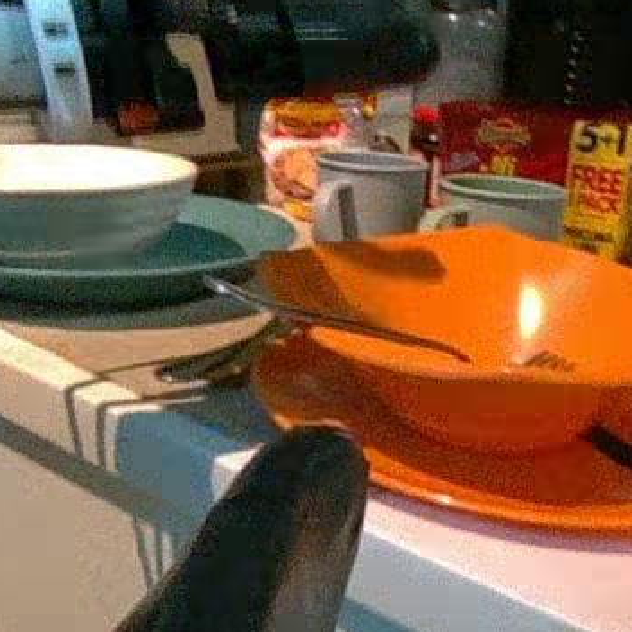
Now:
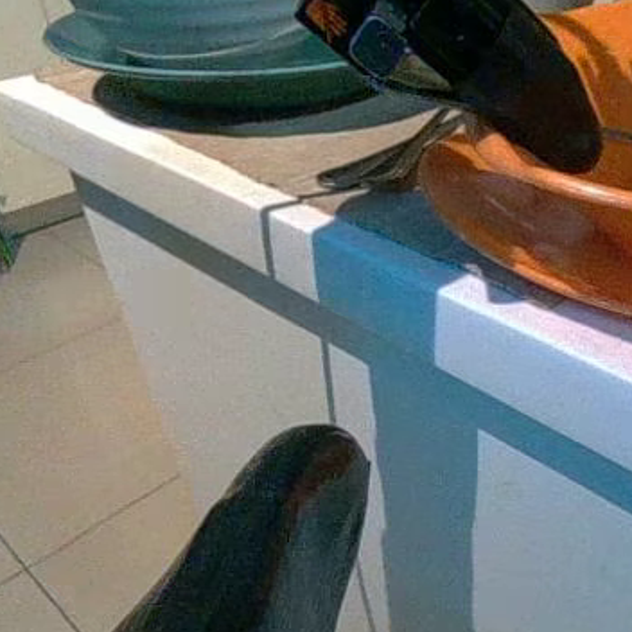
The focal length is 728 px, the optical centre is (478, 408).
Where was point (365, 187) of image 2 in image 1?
[202, 382]
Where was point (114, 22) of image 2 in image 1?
out of view
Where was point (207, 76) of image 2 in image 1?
[45, 275]
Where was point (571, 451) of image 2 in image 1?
[387, 631]
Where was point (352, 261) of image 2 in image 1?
[177, 452]
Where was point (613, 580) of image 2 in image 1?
out of view
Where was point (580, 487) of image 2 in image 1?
out of view
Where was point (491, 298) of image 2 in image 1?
hidden
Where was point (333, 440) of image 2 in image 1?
on the gripper
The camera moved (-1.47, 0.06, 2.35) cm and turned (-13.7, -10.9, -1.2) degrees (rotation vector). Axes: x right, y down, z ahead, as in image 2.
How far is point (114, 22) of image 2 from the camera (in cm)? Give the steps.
Same point in image 1: out of view, so can't triangulate
Estimated depth ≈ 35.5 cm
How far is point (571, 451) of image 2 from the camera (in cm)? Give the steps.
Same point in image 1: (387, 631)
Lens distortion: small
Without the rotation = (387, 631) rotated by (13.7, 10.9, 1.2) degrees = (525, 449)
Parallax in x = 525 - 571 = -46 px
Pixels from centre = 525 - 478 = 47 px
Depth = (focal length · move right - pixels from centre · move ahead) / parallax = (728 · (-1.47) - 47 · 2.35) / (-46) = (-1070.16 - 110.45) / (-46) = -1180.61 / (-46) = 25.7 cm
